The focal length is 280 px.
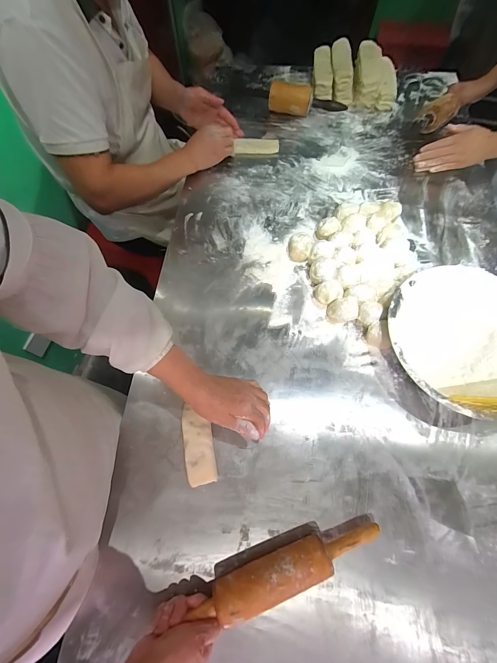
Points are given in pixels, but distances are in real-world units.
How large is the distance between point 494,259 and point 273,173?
57.7 cm

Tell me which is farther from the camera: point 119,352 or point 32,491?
point 119,352

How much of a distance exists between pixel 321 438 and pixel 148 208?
822 mm

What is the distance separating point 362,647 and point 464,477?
312mm

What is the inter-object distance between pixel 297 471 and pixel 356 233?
0.503 meters

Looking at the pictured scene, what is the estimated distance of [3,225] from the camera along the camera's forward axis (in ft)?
0.798

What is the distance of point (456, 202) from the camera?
0.723 metres

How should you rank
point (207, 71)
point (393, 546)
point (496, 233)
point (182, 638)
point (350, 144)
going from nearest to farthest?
1. point (182, 638)
2. point (393, 546)
3. point (496, 233)
4. point (350, 144)
5. point (207, 71)

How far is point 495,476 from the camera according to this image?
481 mm

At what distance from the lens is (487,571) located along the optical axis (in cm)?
43.4

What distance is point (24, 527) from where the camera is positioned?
219 millimetres

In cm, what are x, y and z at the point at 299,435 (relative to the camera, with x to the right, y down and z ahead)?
(9.1, 18.7, 50.8)

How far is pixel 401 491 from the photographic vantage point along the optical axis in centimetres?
47.4

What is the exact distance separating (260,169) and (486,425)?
0.778 metres

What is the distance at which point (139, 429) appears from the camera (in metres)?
0.519

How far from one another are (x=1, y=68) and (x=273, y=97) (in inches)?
25.59

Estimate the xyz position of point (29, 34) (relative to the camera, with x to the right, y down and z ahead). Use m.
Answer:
(-0.363, -0.493, 0.469)

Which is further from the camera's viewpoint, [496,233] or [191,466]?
[496,233]

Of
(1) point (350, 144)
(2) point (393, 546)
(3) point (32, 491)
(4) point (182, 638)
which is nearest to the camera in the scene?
(3) point (32, 491)

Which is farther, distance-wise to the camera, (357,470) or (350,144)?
(350,144)

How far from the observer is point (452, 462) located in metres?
0.490

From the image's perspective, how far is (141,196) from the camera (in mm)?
687

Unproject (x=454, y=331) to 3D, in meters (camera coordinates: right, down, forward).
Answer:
(0.380, 0.000, 0.524)
